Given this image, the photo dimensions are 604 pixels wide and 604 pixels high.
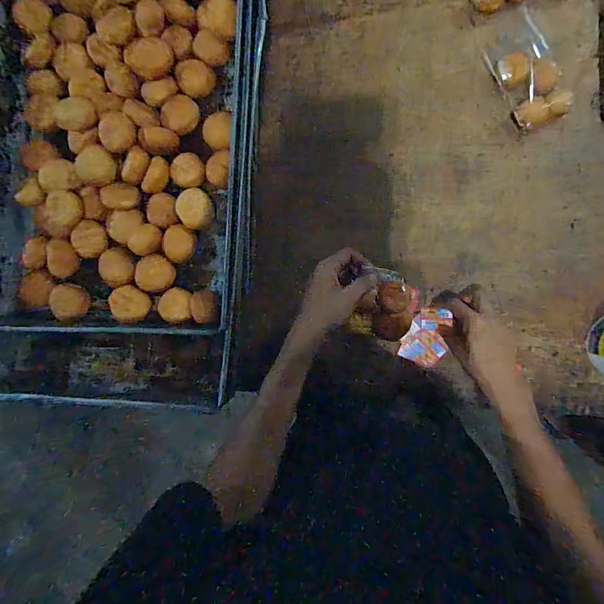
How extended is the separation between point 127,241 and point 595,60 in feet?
2.528

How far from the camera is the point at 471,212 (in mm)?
597

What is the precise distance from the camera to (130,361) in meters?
0.574

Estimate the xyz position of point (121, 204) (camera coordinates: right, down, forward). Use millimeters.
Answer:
(-252, -141, 549)

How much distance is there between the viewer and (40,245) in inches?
21.98

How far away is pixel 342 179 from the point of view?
627 millimetres

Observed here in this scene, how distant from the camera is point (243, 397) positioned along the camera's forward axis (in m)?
0.492

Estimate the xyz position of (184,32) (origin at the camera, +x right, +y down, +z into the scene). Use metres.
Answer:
(-0.164, -0.386, 0.528)

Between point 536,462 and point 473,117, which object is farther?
point 473,117

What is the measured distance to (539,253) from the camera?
0.583 metres

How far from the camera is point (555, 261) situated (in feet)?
1.899

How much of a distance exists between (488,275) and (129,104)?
1.966 ft

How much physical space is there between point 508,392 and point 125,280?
1.762 ft

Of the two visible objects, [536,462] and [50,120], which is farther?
[50,120]

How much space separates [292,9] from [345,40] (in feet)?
0.344

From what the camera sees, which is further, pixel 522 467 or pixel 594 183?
pixel 594 183

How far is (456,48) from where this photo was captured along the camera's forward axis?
0.592 m

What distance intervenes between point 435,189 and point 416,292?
171 mm

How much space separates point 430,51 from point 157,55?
43.2 centimetres

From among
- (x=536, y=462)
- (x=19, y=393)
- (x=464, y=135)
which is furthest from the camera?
(x=464, y=135)

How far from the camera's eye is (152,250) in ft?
1.788

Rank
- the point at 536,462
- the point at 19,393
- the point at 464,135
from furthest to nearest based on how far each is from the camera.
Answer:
the point at 464,135, the point at 19,393, the point at 536,462

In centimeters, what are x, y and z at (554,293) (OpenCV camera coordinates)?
(39.9, -1.7, 58.1)
